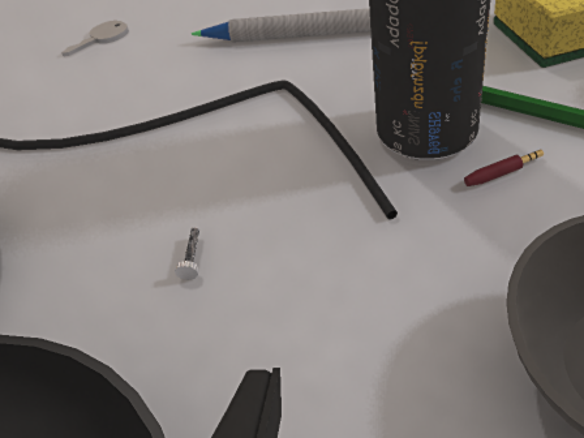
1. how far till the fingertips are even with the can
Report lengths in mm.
155 mm
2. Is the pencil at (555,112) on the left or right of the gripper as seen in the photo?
right
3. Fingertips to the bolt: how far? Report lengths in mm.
163 mm
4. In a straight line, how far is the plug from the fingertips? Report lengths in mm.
181 mm
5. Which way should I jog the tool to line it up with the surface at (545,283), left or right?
right
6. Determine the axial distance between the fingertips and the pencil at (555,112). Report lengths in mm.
211 mm
